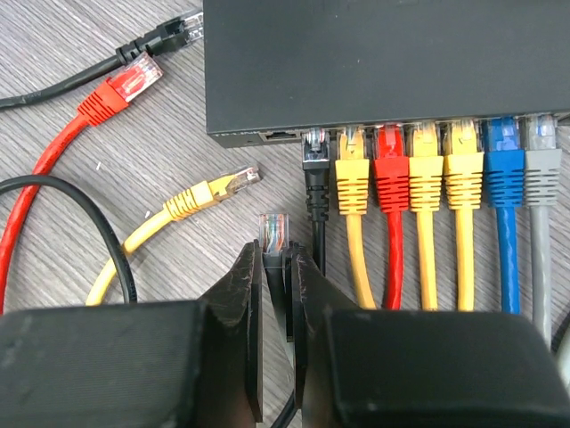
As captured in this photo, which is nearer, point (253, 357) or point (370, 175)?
point (253, 357)

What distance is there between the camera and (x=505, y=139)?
133 millimetres

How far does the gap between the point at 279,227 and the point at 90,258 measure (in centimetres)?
9.8

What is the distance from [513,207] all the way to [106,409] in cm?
14.9

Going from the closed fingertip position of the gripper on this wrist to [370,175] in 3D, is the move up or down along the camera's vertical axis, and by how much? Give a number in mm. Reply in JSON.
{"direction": "up", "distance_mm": 35}

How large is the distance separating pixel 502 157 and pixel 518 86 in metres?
0.026

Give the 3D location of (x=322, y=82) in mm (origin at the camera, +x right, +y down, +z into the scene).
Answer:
(14, -50, 133)

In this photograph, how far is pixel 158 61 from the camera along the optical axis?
0.167 m

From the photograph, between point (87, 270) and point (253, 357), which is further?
point (87, 270)

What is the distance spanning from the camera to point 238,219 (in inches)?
6.29

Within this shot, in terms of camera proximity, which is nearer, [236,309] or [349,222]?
[236,309]

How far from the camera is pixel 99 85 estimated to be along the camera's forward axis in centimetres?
16.9

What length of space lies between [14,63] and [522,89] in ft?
0.756

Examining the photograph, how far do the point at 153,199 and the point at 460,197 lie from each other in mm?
134

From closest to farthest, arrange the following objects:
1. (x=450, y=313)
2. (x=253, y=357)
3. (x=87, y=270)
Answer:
(x=450, y=313) < (x=253, y=357) < (x=87, y=270)

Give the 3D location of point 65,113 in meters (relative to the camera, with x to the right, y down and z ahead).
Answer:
(-0.109, -0.049, 0.171)

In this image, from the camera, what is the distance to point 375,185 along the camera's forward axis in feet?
0.502

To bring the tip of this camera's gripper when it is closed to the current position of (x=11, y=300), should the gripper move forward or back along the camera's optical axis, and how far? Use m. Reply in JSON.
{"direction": "forward", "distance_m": 0.021}

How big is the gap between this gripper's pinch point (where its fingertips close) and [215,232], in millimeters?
33

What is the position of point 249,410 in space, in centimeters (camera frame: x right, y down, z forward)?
(-0.9, 4.7, 8.3)

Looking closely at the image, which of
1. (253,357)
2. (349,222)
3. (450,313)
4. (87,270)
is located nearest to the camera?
(450,313)

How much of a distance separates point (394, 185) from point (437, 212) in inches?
1.08

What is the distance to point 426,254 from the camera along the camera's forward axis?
14.2cm

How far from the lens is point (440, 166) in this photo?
0.136 metres

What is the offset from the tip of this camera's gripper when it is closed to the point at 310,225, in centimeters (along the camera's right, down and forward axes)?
(1.4, -1.3, 0.7)

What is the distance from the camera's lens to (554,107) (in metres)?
0.124

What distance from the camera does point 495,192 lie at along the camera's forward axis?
13.4cm
